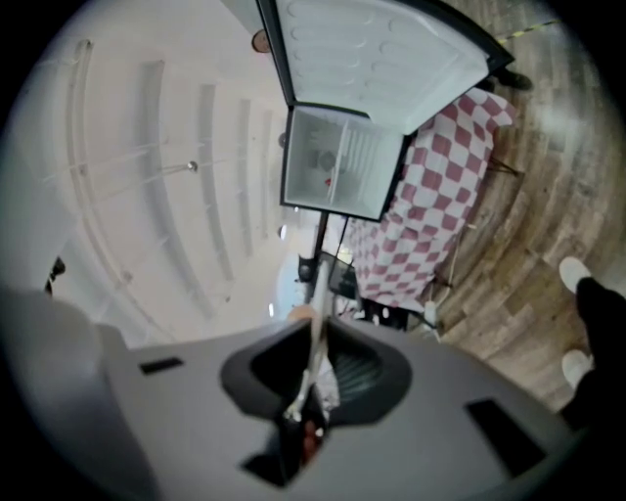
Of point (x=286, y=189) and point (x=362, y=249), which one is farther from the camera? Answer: Point (x=362, y=249)
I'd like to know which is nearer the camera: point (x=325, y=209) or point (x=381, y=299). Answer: Point (x=325, y=209)
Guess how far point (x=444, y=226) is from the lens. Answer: 50.8 cm
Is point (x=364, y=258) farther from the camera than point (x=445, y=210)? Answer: Yes
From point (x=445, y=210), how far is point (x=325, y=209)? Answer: 50.1 cm
